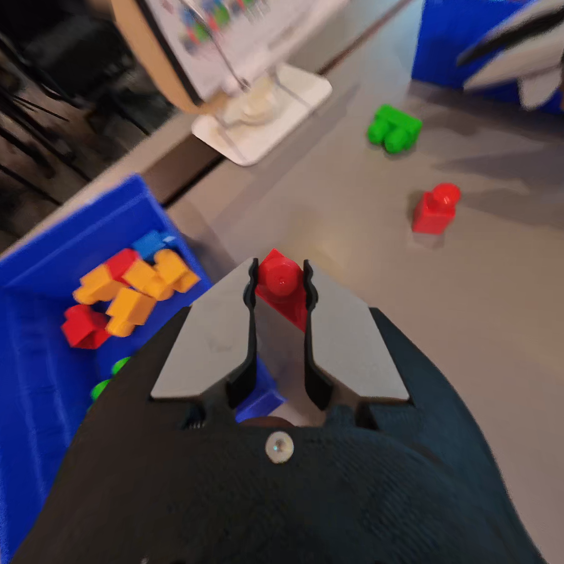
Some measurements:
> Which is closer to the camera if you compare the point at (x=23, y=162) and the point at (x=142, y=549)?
the point at (x=142, y=549)
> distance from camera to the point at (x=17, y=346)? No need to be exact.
The depth is 25 cm.
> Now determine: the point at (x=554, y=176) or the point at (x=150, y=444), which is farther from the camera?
It would be the point at (x=554, y=176).
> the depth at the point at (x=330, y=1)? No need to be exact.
Somewhere near 28 cm.
